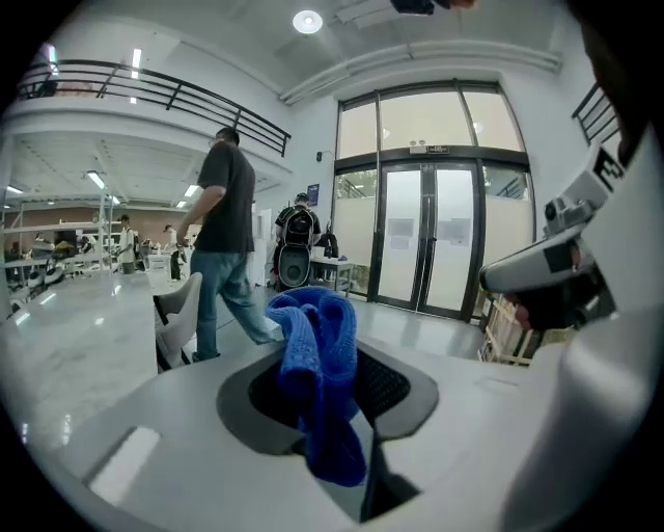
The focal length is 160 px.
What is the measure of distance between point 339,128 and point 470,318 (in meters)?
4.490

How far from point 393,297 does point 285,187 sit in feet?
10.941

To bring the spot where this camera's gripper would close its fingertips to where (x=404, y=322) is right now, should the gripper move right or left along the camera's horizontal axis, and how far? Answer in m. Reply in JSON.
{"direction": "right", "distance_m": 1.031}

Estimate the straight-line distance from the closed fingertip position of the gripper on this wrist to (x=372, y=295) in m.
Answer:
2.781

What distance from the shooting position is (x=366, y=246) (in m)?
2.821

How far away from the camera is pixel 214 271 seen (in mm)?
769

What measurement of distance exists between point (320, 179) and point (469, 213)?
2.735m

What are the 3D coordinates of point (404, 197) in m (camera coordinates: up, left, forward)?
(1.122, -1.263, 2.384)

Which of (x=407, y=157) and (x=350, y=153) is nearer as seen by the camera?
(x=407, y=157)

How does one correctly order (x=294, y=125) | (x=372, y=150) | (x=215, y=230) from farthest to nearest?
(x=294, y=125)
(x=372, y=150)
(x=215, y=230)

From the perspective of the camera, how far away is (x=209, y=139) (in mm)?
1751

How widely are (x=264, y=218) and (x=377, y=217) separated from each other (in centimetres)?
246.4

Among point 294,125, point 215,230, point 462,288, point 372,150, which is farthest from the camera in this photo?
point 294,125

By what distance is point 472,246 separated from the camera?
6.121ft

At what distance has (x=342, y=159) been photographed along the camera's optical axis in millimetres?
2884

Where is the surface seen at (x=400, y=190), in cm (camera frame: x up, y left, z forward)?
(126.1, -122.6, 239.9)

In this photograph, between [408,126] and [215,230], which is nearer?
[215,230]

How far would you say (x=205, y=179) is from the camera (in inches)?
25.24

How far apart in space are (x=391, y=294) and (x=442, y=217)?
151.9 cm

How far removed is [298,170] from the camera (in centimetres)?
321.6

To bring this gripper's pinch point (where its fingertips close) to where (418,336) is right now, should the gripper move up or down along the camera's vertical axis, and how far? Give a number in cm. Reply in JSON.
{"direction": "down", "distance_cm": 80.8}

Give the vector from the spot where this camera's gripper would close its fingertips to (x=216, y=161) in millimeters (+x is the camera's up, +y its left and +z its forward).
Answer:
(608, 617, 535)

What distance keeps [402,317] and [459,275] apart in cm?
110.5

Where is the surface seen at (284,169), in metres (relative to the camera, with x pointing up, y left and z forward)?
(2.179, 1.026, 3.223)

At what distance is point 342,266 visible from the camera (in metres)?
1.929

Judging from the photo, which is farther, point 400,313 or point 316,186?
point 316,186

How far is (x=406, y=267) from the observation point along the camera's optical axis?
244.0cm
